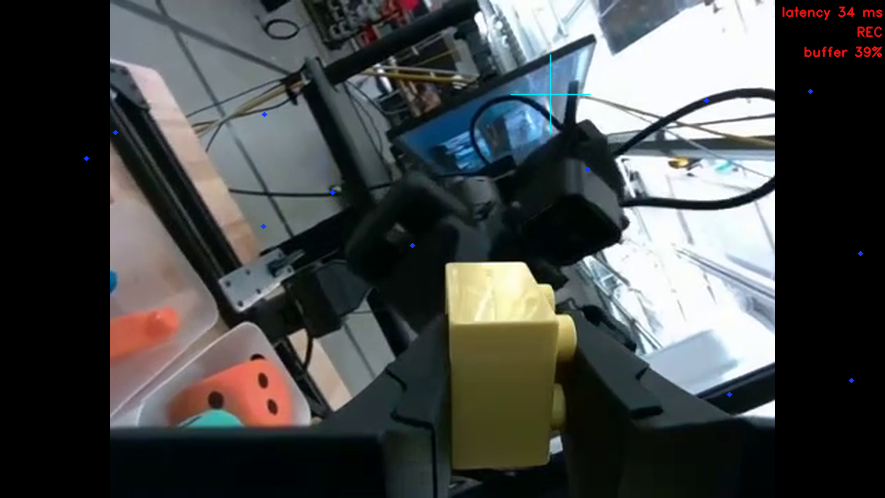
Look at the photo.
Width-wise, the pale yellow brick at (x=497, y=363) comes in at 1.9 cm.
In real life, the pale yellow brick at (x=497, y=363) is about 4.1 cm long.
